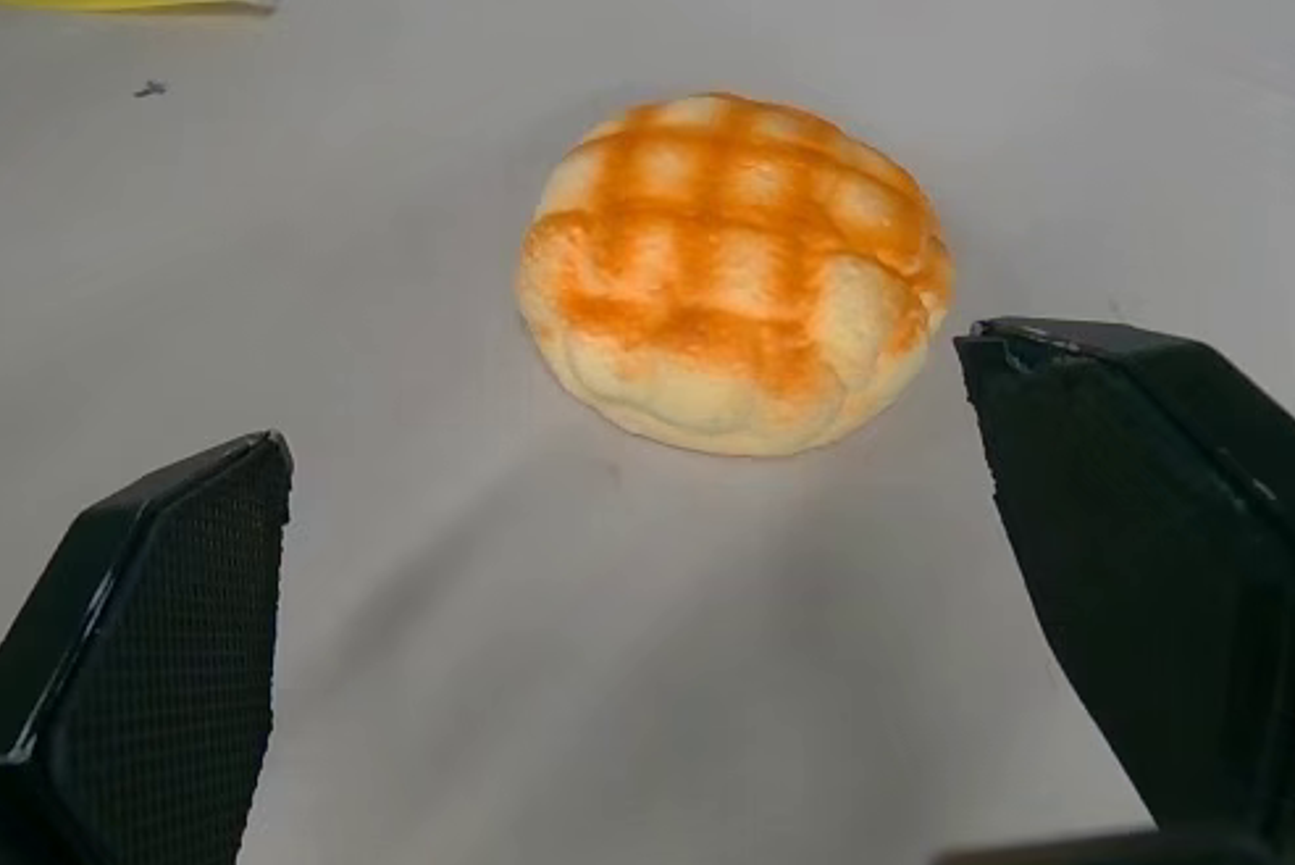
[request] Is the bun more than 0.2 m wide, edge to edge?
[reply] nope
